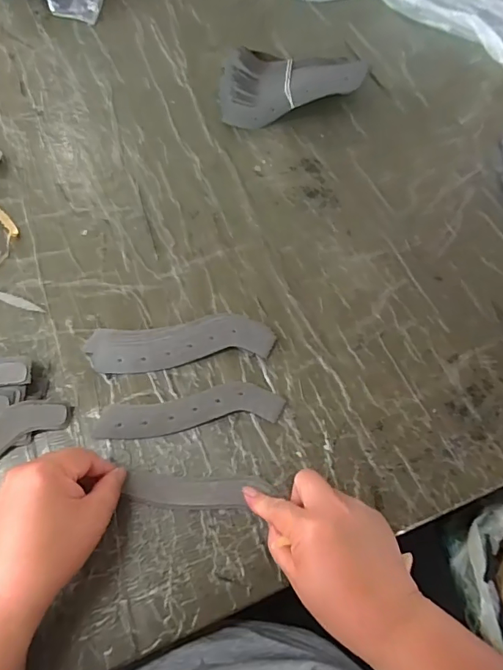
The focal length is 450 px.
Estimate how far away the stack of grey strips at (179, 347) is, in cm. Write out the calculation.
Edges: (86, 355), (272, 330)
Actual span ≈ 18.0 cm
Span in pixels = sqrt((272 - 86)^2 + (355 - 330)^2) = 188 px
Depth = focal length * actual span / span in pixels = 450 * 18.0 / 188 = 43.1 cm
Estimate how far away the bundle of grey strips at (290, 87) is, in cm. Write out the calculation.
Edges: (223, 70), (361, 84)
Actual span ≈ 17.2 cm
Span in pixels = sqrt((361 - 223)^2 + (84 - 70)^2) = 139 px
Depth = focal length * actual span / span in pixels = 450 * 17.2 / 139 = 55.7 cm
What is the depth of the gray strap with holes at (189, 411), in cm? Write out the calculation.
Edges: (95, 422), (283, 399)
Actual span ≈ 17.2 cm
Span in pixels = sqrt((283 - 95)^2 + (422 - 399)^2) = 189 px
Depth = focal length * actual span / span in pixels = 450 * 17.2 / 189 = 41.0 cm
